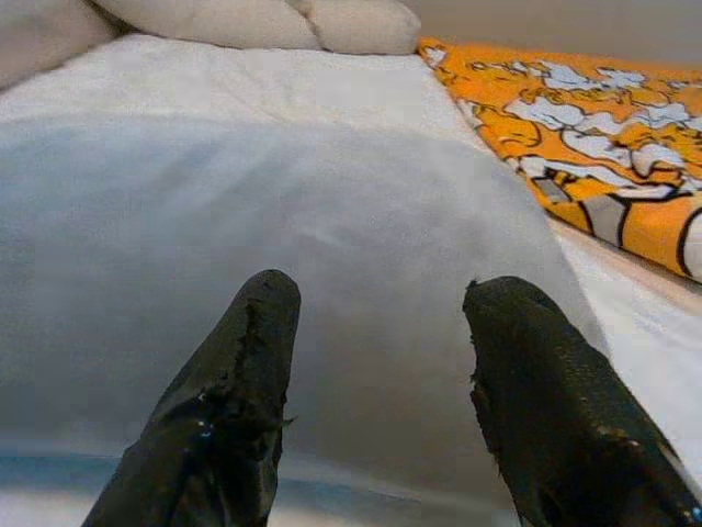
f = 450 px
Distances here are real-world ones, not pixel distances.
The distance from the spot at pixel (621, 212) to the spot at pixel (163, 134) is 40.4 centimetres.
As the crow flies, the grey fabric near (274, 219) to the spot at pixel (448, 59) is 86.0 centimetres.
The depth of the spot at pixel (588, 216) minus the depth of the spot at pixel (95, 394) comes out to 27.9 centimetres.
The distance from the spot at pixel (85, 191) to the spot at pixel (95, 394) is 7.9 centimetres.
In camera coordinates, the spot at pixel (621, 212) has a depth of 42.0 centimetres.
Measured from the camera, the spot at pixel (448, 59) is 90.5 centimetres away.
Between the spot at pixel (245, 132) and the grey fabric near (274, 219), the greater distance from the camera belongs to the spot at pixel (245, 132).
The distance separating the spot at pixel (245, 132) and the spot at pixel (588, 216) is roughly 36.9 centimetres.
